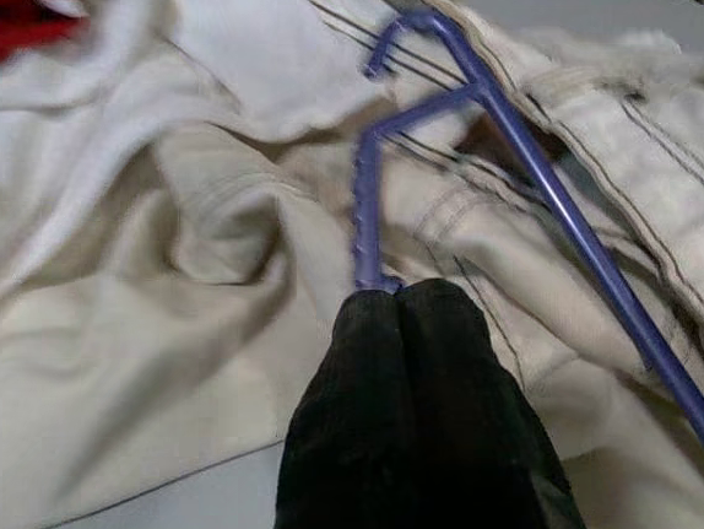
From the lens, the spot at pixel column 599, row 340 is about 14 centimeters away.
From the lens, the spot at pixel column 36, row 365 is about 13 centimeters away.
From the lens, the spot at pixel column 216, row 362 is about 15 centimeters away.
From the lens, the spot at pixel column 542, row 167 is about 15 centimeters away.
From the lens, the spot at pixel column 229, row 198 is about 15 centimeters away.
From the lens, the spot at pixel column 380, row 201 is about 16 centimeters away.
